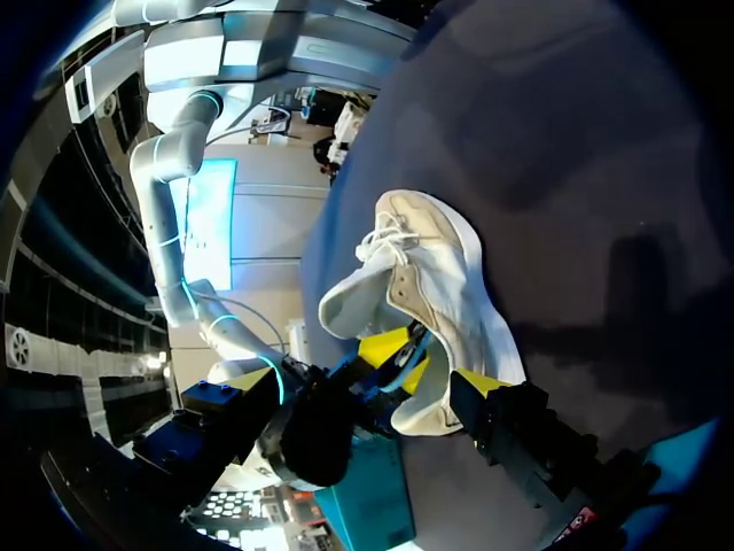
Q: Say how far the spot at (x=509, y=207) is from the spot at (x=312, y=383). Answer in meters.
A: 0.25
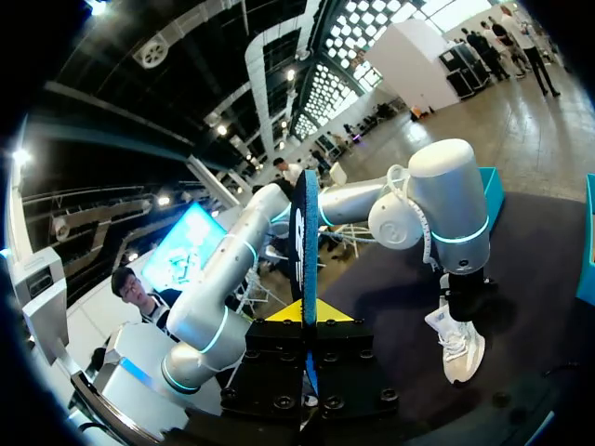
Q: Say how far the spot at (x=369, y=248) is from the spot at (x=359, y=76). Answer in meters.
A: 7.47
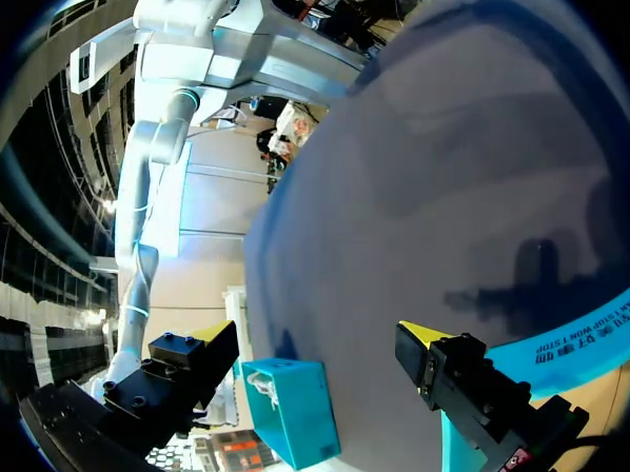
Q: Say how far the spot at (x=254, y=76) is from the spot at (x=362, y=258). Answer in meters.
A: 0.77
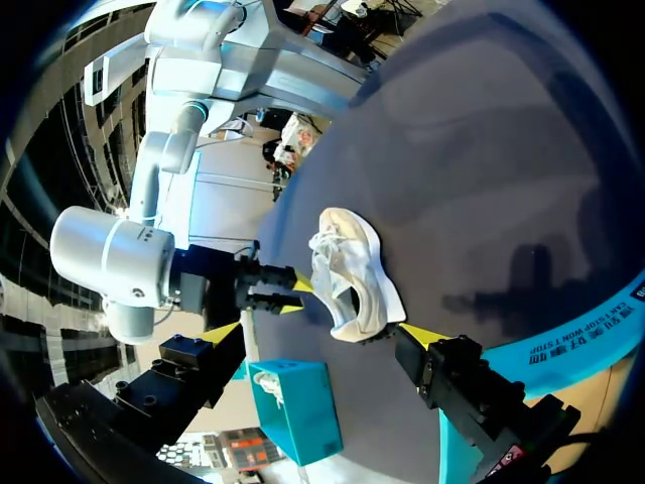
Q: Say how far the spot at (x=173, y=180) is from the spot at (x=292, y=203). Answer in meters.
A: 1.54
